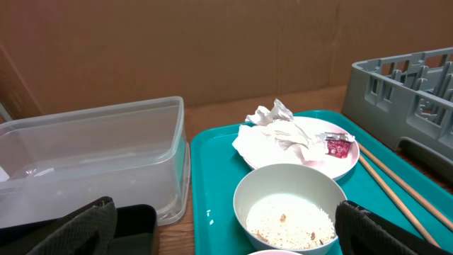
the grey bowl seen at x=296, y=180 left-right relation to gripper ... Right.
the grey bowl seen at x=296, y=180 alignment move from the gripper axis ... Right: 0.089m, then down: 0.119m.
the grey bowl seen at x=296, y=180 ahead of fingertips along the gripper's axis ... 0.168m.
